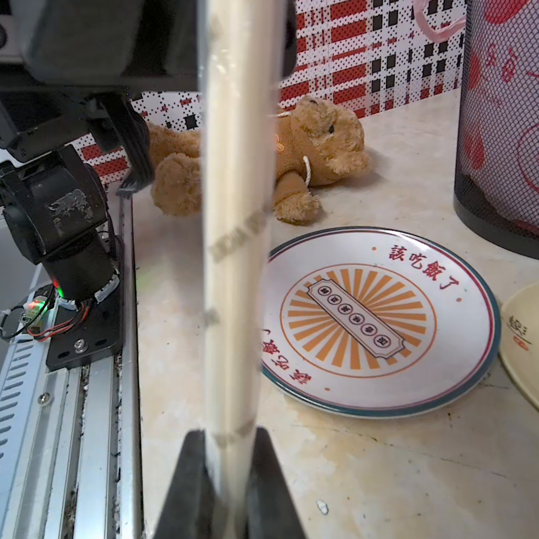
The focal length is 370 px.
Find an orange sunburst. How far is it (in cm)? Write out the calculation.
Pixel: (375, 323)
Edge pixels: (281, 320), (434, 320)
Span in pixels = 434 - 281 = 153 px
Real span ≈ 12.3 cm
Distance = focal length · real span / span in pixels = 370 · 12.3 / 153 = 29.7 cm
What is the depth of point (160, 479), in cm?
25.0
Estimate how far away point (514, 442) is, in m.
0.222
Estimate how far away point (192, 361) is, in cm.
32.3
